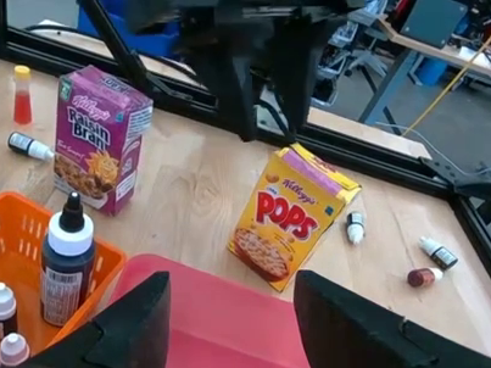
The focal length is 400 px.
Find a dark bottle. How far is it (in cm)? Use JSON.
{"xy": [63, 258], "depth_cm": 24.7}
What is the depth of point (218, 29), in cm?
21.7
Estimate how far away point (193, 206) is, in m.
0.442
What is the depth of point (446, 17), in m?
1.803
